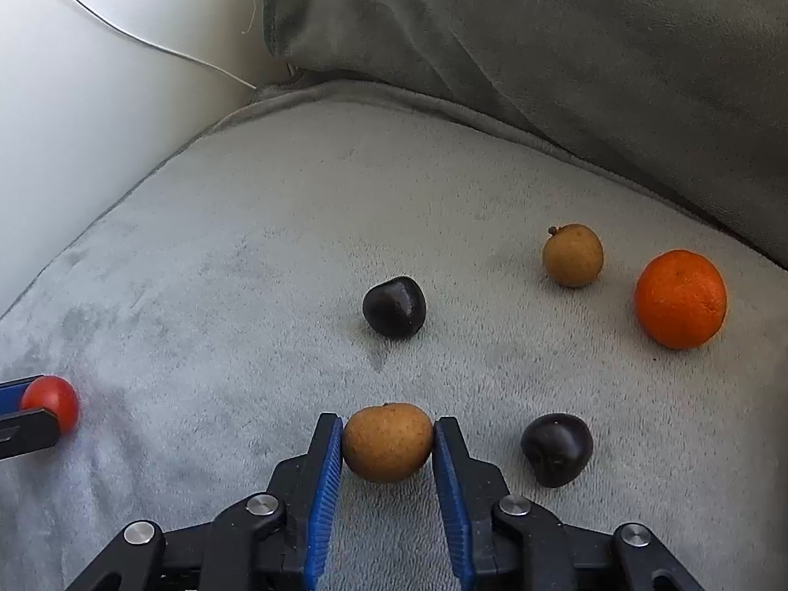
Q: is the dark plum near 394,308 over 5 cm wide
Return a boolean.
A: false
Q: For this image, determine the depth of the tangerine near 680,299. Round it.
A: 12 cm
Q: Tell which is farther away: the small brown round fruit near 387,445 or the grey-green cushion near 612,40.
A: the grey-green cushion
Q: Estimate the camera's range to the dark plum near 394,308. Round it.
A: 16 cm
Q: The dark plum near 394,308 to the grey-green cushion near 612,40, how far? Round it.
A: 17 cm
